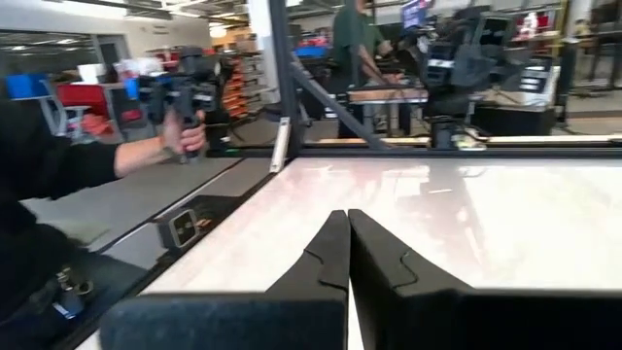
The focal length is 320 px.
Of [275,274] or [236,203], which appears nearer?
[275,274]

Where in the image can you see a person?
[87,159]

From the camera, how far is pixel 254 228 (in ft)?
1.580

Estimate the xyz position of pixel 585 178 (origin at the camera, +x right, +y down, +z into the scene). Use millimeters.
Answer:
(480, 3, 546)

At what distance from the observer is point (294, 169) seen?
2.359 feet

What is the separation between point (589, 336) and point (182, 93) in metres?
0.554

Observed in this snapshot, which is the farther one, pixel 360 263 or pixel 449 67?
pixel 449 67

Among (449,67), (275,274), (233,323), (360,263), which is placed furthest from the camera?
(449,67)

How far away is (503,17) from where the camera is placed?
478 mm

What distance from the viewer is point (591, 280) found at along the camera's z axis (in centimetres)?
32.6

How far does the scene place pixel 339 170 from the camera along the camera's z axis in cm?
68.7

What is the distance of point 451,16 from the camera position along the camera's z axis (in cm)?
53.5

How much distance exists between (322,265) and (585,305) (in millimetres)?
43

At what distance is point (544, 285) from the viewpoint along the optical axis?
32.2cm

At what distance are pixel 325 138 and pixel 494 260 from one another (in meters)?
0.559

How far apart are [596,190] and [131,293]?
689mm

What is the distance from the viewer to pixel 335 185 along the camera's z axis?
614 mm

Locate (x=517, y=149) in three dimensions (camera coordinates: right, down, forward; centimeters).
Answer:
(45.1, -5.9, 68.3)
